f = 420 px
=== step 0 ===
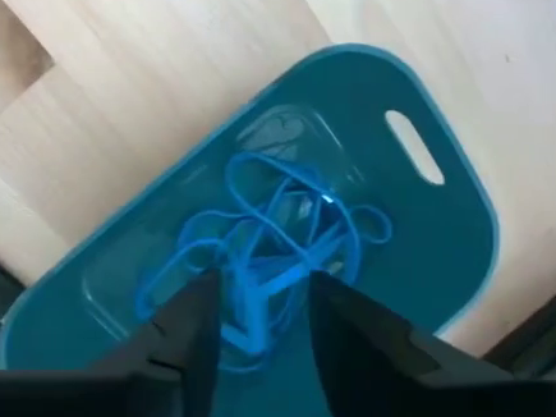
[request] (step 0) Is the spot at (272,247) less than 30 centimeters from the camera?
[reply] yes
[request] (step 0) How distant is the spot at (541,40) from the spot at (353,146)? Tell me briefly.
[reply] Around 10.7 centimeters.
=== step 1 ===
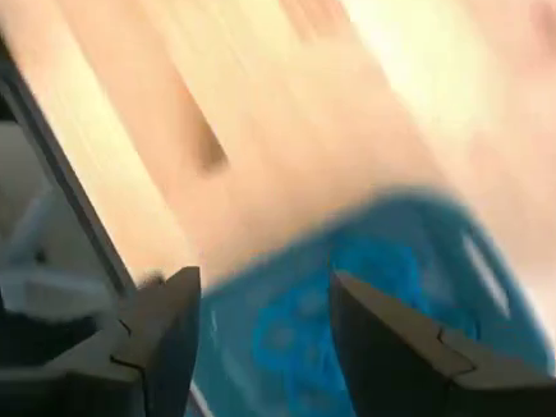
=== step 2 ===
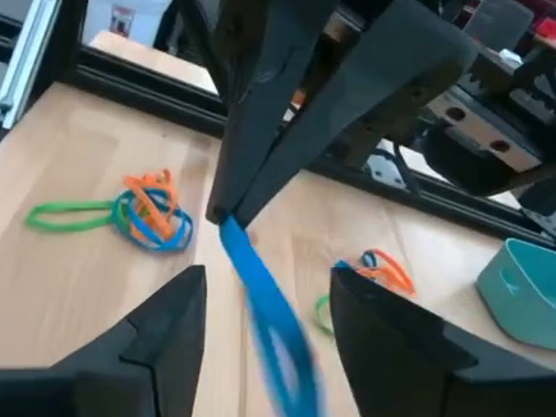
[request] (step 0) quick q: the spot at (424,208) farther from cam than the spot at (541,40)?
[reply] no
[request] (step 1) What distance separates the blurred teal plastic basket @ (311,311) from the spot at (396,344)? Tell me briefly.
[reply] approx 15.8 centimeters
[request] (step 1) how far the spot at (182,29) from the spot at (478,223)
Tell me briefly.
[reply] They're about 19.1 centimeters apart.
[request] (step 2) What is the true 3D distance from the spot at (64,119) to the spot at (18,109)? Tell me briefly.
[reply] Roughly 4.4 centimeters.
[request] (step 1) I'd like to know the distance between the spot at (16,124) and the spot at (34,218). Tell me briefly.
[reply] It comes to 93.6 centimeters.
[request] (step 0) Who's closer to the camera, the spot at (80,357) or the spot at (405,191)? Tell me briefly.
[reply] The spot at (80,357) is the nearer one.
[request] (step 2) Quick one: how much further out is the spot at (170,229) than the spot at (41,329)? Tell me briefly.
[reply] 9.3 centimeters.
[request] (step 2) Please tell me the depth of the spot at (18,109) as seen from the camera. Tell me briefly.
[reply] Roughly 35.3 centimeters.
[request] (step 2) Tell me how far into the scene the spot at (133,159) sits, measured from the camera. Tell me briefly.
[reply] The depth is 39.3 centimeters.
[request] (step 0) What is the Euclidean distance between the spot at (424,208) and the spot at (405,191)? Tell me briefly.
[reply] About 1.0 centimeters.
